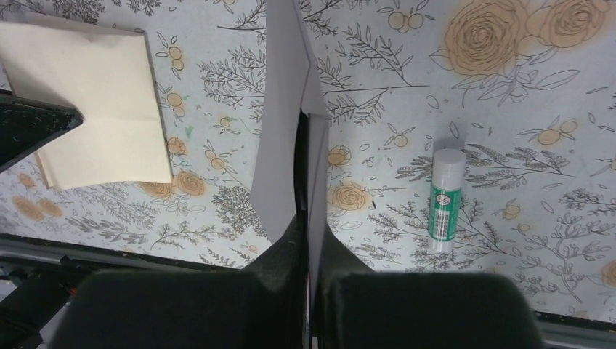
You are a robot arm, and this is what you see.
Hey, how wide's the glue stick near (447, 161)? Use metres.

0.02 m

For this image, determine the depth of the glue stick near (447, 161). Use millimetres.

201 mm

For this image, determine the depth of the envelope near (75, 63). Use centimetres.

24 cm

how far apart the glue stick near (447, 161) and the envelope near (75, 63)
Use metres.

0.29 m

